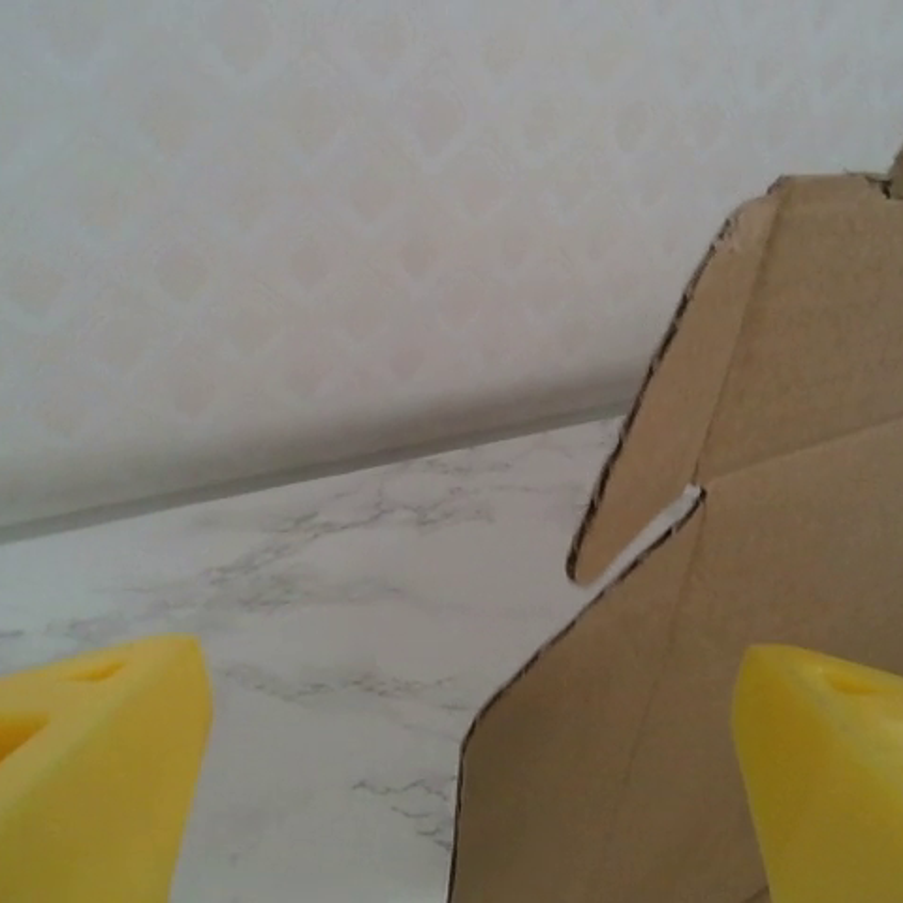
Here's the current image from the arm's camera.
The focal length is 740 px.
Operator: What up/down adjustment of the end effector, in its own frame, centers it on the cardboard at [858, 380]?
A: up: 2.1 centimetres
B: down: 2.1 centimetres
Robot: A: up: 2.1 centimetres
Operator: Check: the cardboard at [858, 380] lies to the left of the end effector?
A: Yes
B: No
Robot: B: No
Operator: What distance separates the cardboard at [858, 380] from the camera?
A: 8.5 centimetres
B: 12.6 centimetres
C: 5.8 centimetres
Robot: B: 12.6 centimetres
